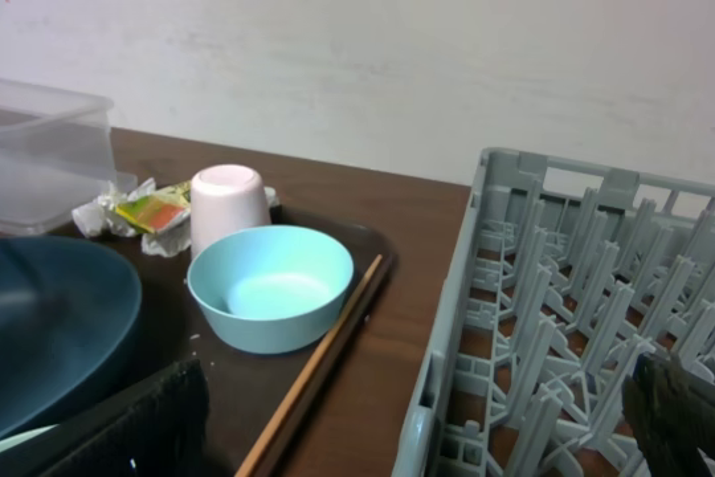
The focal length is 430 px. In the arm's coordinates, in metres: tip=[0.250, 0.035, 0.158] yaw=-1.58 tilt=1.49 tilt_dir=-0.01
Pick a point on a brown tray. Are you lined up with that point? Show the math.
Brown tray: at (249, 378)
Going straight down, the gripper lands: below the image
Gap right in the image ~ -0.096 m
Gap up in the image ~ 0.138 m
Image right, in the arm's axes = (cos(yaw), sin(yaw)) = (cos(-1.58), sin(-1.58)) = (-0.009, -1.000)
Image up, in the arm's axes = (-sin(yaw), cos(yaw)) = (1.000, -0.009)
Move = gap right * image right + gap up * image up = -0.096 * (-0.009, -1.000) + 0.138 * (1.000, -0.009) = (0.139, 0.095) m
Target = tip + move = (0.250, 0.035) + (0.139, 0.095) = (0.389, 0.130) m
Length of the move = sqrt(0.139**2 + 0.095**2) = 0.168 m
Lined up (within 0.02 m)? 0.168 >= 0.02, so no
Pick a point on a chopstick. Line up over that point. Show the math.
Chopstick: at (268, 436)
Going straight down, the gripper lands: below the image
Gap right in the image ~ -0.071 m
Gap up in the image ~ 0.094 m
Image right, in the arm's axes = (cos(yaw), sin(yaw)) = (cos(-1.58), sin(-1.58)) = (-0.009, -1.000)
Image up, in the arm's axes = (-sin(yaw), cos(yaw)) = (1.000, -0.009)
Move = gap right * image right + gap up * image up = -0.071 * (-0.009, -1.000) + 0.094 * (1.000, -0.009) = (0.095, 0.070) m
Target = tip + move = (0.250, 0.035) + (0.095, 0.070) = (0.345, 0.105) m
Length of the move = sqrt(0.095**2 + 0.070**2) = 0.118 m
Lined up to begin with (within 0.02 m)? 0.118 >= 0.02, so no
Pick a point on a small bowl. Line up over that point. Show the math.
Small bowl: at (270, 276)
Going straight down, the gripper lands: below the image
Gap right in the image ~ -0.111 m
Gap up in the image ~ 0.242 m
Image right, in the arm's axes = (cos(yaw), sin(yaw)) = (cos(-1.58), sin(-1.58)) = (-0.009, -1.000)
Image up, in the arm's axes = (-sin(yaw), cos(yaw)) = (1.000, -0.009)
Move = gap right * image right + gap up * image up = -0.111 * (-0.009, -1.000) + 0.242 * (1.000, -0.009) = (0.243, 0.109) m
Target = tip + move = (0.250, 0.035) + (0.243, 0.109) = (0.493, 0.144) m
Length of the move = sqrt(0.243**2 + 0.109**2) = 0.266 m
Lined up to begin with (within 0.02 m)? 0.266 >= 0.02, so no
